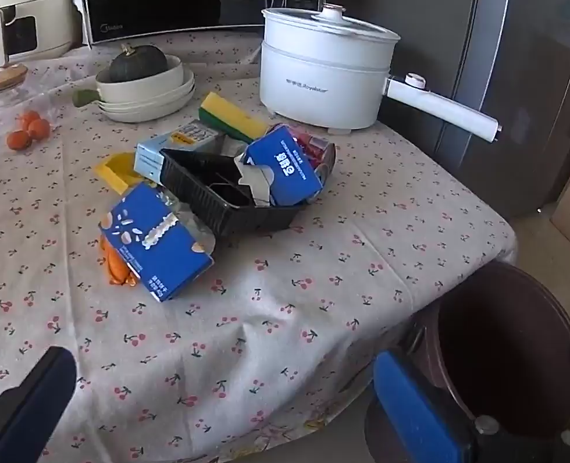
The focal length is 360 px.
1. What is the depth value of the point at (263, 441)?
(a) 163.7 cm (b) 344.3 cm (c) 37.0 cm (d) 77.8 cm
c
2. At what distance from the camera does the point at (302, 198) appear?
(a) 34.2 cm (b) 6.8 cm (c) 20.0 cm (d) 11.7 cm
a
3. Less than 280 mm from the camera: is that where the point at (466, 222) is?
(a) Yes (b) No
b
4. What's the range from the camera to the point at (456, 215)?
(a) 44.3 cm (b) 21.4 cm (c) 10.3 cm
a
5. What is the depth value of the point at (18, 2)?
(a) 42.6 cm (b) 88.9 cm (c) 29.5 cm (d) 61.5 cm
a
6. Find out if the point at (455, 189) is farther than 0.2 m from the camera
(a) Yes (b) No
a
